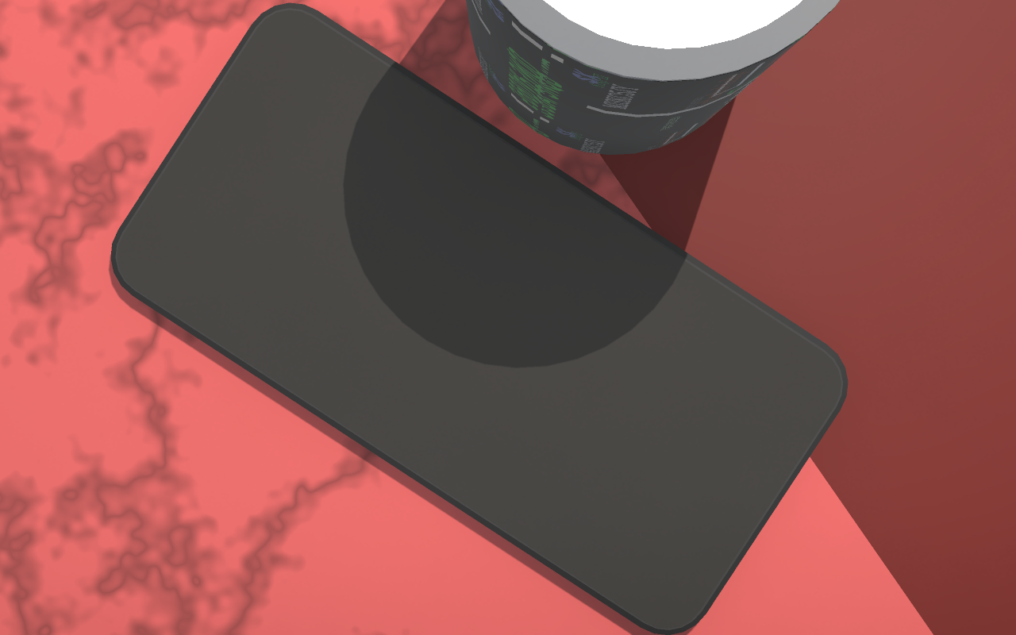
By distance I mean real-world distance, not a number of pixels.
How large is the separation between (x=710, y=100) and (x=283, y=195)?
0.114 meters

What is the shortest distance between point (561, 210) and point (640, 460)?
59 millimetres

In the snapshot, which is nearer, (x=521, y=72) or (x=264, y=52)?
(x=521, y=72)

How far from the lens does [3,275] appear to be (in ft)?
1.097

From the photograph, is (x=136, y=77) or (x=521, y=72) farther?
(x=136, y=77)

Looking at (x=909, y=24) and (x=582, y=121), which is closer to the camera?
(x=582, y=121)

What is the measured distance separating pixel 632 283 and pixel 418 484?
68 millimetres

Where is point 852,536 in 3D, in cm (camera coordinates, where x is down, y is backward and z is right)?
(5.1, -33.5, 8.0)

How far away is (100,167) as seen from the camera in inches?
13.15

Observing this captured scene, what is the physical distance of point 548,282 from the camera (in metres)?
0.326

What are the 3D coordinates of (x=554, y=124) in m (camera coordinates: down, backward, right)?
(-0.040, -0.299, 0.010)

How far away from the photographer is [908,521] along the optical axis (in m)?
0.335

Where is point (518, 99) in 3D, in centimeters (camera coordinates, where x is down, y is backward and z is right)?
(-4.5, -29.8, 0.2)

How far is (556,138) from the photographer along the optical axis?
32.1 centimetres

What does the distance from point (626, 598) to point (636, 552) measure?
0.011m

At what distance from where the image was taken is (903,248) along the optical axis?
334 millimetres

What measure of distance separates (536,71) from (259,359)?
4.40 inches

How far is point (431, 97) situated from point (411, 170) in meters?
0.017

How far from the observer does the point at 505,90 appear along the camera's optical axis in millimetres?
304

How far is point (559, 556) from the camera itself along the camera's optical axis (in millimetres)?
327

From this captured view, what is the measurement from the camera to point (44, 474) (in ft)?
1.099
